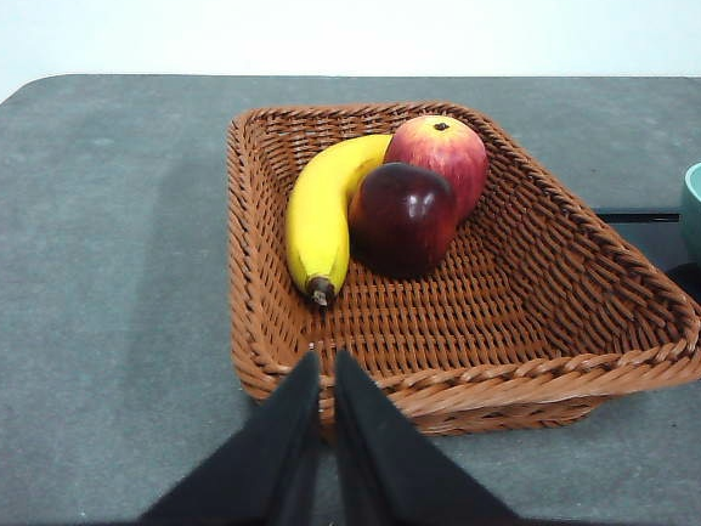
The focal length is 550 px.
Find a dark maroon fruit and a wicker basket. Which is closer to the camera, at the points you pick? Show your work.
Dark maroon fruit: at (403, 213), depth ≈ 30.1 cm
Wicker basket: at (294, 332), depth ≈ 27.0 cm
Compare the depths: 27.0 < 30.1
Closer: wicker basket
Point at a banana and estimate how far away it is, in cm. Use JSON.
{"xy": [324, 218], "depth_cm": 31.2}
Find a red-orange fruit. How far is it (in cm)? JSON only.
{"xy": [446, 151], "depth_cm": 34.1}
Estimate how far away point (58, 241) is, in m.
0.373
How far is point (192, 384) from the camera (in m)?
0.270
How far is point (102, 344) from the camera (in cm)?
29.1
